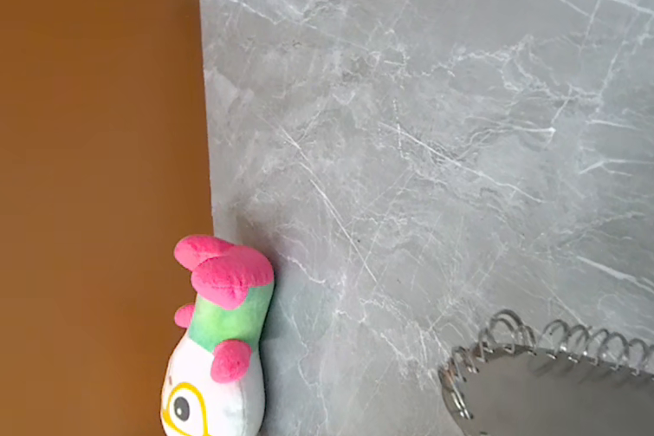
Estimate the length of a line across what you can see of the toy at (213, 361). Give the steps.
True span ≈ 8.4 cm
Opposite edges: (170, 358), (261, 366)
Span in the image = √((261 − 170)² + (366 − 358)²) = 91 px
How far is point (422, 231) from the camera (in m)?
0.395
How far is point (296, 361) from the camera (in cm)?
51.3
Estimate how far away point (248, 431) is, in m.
0.510
